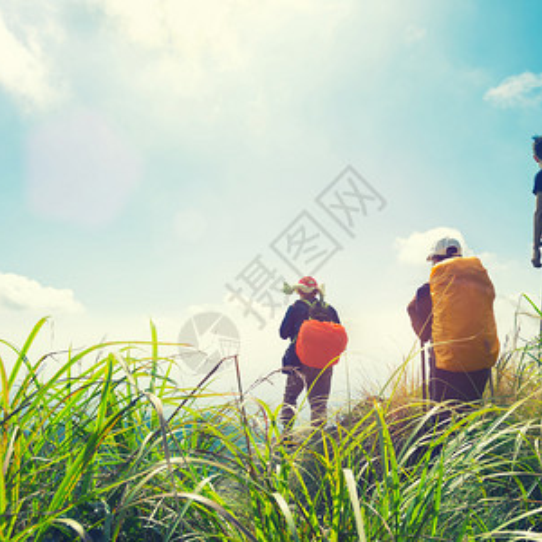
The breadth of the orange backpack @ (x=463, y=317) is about 0.38m.
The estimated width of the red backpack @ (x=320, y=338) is 0.48m.
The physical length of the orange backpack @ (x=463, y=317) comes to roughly 0.72m.
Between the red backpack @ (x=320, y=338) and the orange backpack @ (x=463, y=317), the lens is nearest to the orange backpack.
